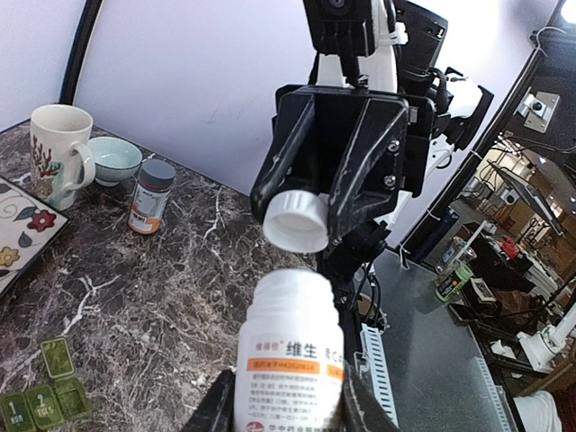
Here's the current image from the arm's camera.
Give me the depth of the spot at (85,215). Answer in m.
Approx. 0.411 meters.
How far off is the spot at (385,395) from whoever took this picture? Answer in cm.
Approx. 40.5 centimeters.
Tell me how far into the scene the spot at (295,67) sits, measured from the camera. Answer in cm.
Approx. 61.3 centimeters.
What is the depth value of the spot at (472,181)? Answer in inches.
Approx. 28.0 inches.
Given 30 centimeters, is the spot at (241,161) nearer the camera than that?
No.
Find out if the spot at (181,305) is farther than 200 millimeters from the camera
Yes.
